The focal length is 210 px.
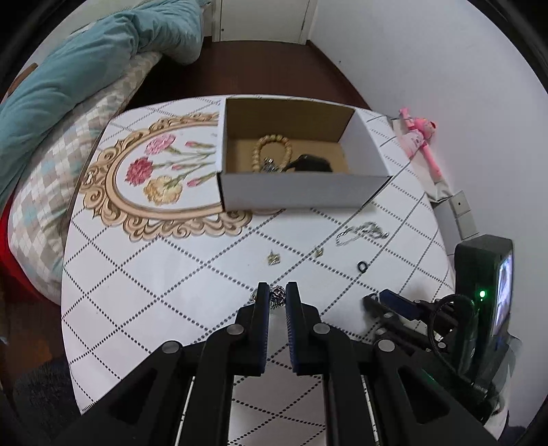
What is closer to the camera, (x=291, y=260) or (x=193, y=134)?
(x=291, y=260)

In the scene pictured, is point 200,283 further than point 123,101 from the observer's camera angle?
No

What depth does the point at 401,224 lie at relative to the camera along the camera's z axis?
0.261 metres

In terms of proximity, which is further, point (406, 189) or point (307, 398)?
point (406, 189)

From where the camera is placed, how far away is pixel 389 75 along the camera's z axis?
2.430ft

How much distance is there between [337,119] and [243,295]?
0.256 m

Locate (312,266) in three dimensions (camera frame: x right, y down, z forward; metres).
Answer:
(0.040, 0.036, 0.221)

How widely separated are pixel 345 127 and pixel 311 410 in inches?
14.27

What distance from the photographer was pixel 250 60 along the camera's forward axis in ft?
3.833

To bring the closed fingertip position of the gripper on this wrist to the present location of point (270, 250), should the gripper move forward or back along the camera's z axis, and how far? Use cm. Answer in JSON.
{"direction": "forward", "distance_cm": 9.0}

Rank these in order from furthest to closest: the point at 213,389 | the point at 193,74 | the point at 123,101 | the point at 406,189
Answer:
1. the point at 193,74
2. the point at 123,101
3. the point at 406,189
4. the point at 213,389

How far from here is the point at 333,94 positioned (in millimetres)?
1109

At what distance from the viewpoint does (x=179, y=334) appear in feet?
0.575

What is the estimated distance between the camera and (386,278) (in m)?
0.229

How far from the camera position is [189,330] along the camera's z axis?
7.02 inches

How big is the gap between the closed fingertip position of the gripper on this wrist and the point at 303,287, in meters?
0.089

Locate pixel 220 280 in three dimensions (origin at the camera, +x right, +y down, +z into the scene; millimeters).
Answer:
(-55, 48, 202)

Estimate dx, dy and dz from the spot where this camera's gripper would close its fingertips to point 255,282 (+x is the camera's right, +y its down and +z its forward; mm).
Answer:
(-20, 15, 76)

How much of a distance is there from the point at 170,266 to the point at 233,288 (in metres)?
0.071

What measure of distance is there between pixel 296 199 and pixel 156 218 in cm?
16.1

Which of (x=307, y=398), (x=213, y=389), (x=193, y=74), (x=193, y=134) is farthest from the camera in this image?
(x=193, y=74)

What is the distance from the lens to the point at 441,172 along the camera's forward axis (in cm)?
62.5

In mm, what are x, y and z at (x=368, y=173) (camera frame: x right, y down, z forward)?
(114, -73, 233)

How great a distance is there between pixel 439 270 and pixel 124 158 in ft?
1.645

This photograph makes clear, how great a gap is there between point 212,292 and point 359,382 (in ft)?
0.572

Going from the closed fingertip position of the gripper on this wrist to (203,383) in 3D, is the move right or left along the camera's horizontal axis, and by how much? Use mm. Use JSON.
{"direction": "left", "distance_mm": 21}

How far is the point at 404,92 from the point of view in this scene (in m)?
0.695
